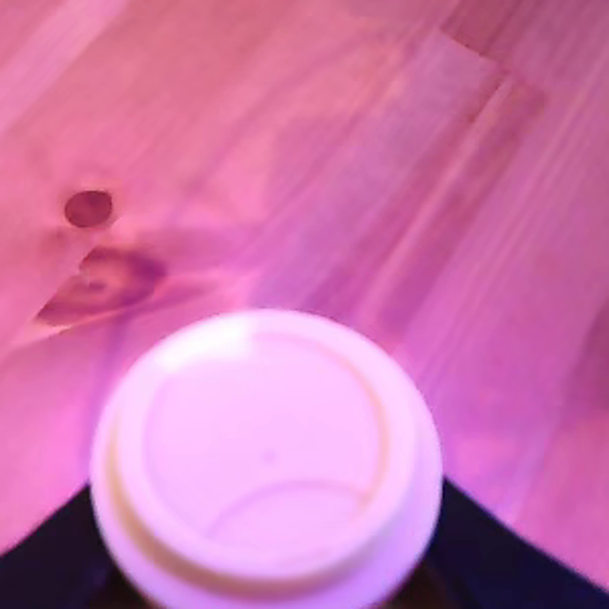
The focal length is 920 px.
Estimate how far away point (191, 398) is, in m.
0.090
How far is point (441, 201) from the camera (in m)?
0.303
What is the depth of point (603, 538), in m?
0.260
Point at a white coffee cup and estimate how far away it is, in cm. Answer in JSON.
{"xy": [266, 478], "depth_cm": 8.5}
